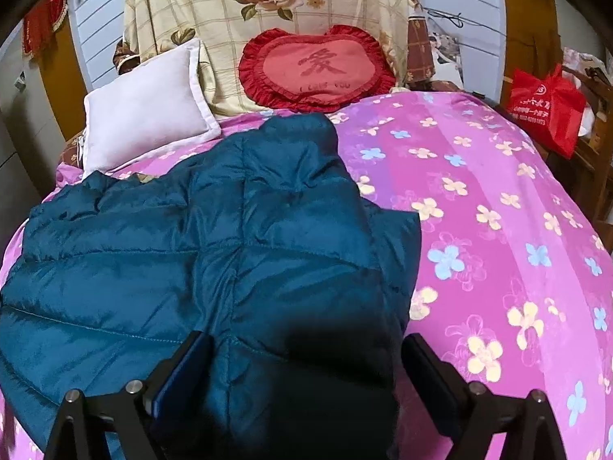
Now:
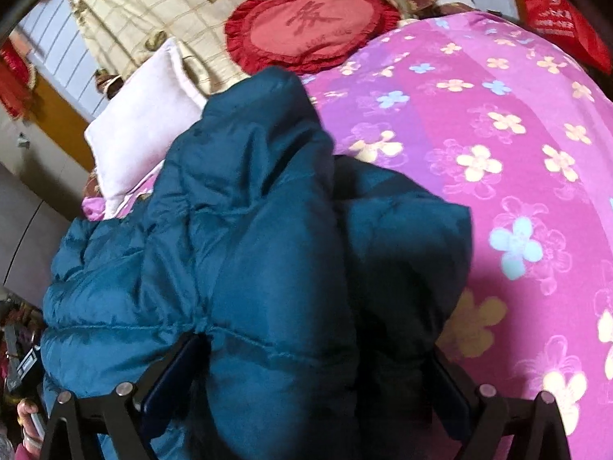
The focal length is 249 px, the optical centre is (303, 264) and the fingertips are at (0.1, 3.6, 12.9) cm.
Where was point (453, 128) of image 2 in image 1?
[413, 183]
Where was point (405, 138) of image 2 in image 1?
[376, 184]
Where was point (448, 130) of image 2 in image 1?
[409, 184]
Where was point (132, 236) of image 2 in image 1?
[171, 192]
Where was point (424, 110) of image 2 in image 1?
[394, 167]
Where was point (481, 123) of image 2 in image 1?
[434, 183]
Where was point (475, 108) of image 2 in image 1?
[433, 172]
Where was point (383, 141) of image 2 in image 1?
[361, 183]
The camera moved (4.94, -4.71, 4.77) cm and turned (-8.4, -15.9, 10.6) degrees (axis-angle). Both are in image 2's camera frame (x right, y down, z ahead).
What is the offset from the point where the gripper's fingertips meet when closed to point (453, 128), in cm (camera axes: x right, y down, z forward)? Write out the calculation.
In image 1: (413, 183)
Lens distortion: too large to triangulate
Depth ~ 16.4 cm
Right of the camera ~ 13.0 cm
Down from the camera ~ -11.9 cm
From the fingertips = (right, down, depth) - fingertips = (13.0, -11.9, 16.4) - (0.1, 3.6, 12.9) = (12.9, -15.5, 3.5) cm
Would the fingertips close on that exact spot? no
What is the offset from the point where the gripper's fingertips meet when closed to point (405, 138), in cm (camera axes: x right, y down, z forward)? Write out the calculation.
In image 1: (376, 184)
Lens distortion: too large to triangulate
Depth ~ 18.1 cm
Right of the camera ~ 8.7 cm
Down from the camera ~ -10.8 cm
From the fingertips = (right, down, depth) - fingertips = (8.7, -10.8, 18.1) - (0.1, 3.6, 12.9) = (8.6, -14.4, 5.2) cm
Would the fingertips close on that exact spot? no
